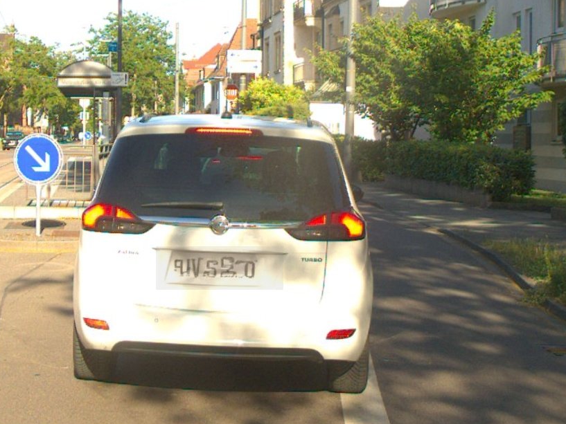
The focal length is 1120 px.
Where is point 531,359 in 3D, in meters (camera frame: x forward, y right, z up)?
(8.37, 1.78, -1.00)

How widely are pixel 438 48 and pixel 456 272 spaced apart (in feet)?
58.7

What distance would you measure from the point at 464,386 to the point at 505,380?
37cm

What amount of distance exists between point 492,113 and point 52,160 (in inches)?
673

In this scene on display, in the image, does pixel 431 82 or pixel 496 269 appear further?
pixel 431 82

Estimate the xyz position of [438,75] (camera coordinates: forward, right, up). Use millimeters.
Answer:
(29686, 4042, 3440)

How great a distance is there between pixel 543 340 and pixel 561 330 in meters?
0.58

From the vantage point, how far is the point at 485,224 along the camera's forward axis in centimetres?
1967

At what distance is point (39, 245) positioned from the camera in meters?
14.3

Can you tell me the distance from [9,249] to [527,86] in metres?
20.0

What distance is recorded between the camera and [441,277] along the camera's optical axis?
42.6 ft

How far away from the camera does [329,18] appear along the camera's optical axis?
61.0 metres

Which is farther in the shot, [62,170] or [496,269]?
[62,170]

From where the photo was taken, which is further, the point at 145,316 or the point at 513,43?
the point at 513,43

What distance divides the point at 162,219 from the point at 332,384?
129 centimetres

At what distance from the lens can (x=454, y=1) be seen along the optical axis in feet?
121

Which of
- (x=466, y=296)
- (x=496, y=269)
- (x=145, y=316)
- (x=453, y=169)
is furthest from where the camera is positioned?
(x=453, y=169)

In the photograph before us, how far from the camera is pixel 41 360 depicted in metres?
7.51

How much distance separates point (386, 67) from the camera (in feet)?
103

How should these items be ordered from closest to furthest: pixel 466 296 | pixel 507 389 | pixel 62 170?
pixel 507 389 → pixel 466 296 → pixel 62 170

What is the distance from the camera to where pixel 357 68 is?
35056 mm

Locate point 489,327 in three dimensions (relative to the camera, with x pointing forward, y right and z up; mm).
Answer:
(9832, 1739, -928)

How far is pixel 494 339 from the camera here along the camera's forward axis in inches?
359
